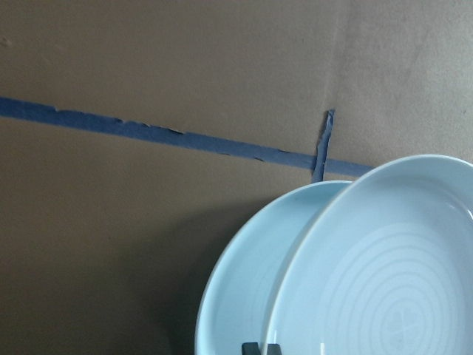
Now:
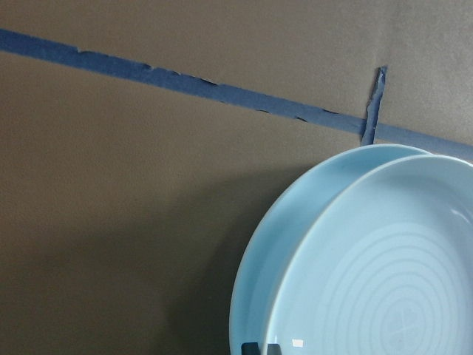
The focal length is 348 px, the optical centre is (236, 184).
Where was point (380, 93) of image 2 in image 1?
[329, 133]
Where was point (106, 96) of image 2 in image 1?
[82, 148]
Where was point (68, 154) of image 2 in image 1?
[49, 202]
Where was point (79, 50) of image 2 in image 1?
[56, 109]
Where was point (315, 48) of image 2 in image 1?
[270, 96]
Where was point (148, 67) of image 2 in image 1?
[120, 121]
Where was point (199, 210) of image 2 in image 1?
[168, 244]
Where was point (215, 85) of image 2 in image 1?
[181, 134]
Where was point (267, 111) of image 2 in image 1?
[228, 154]
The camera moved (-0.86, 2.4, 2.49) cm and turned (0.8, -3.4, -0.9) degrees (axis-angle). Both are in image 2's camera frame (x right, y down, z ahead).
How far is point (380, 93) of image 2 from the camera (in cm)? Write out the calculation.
Match in image 1: (329, 133)
Lens distortion: small
Corrected for the turn = (329, 133) rotated by (-0.8, 3.4, 0.9) degrees = (352, 139)
Parallax in y = 139 - 93 = 46 px
Pixels from centre = 139 - 184 = -45 px
Depth = (focal length * move down - pixels from centre * move ahead) / parallax = (348 * 2.4 - (-45) * 2.49) / 46 = (835.2 - (-112.05)) / 46 = 947.25 / 46 = 20.6 cm
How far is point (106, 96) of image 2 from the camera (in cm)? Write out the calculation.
Match in image 1: (82, 148)
Lens distortion: small
Corrected for the turn = (82, 148) rotated by (-0.8, 3.4, 0.9) degrees = (107, 152)
Parallax in y = 152 - 96 = 56 px
Pixels from centre = 152 - 184 = -32 px
Depth = (focal length * move down - pixels from centre * move ahead) / parallax = (348 * 2.4 - (-32) * 2.49) / 56 = (835.2 - (-79.68)) / 56 = 914.88 / 56 = 16.3 cm
